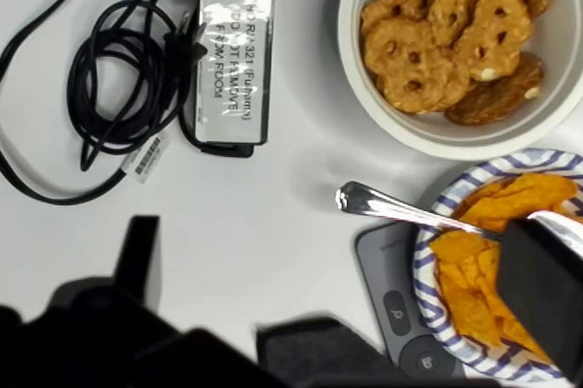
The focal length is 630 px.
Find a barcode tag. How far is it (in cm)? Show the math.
Pixel: (139, 163)
Opposite edges: (130, 176), (158, 135)
Apparent span = sqrt((158 - 130)^2 + (176 - 135)^2) = 50 px
True span ≈ 3.3 cm
Depth = focal length * true span / apparent span = 630 * 3.3 / 50 = 41.6 cm
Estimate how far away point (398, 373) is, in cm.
42.4
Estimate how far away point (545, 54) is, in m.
0.390
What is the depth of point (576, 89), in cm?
36.6
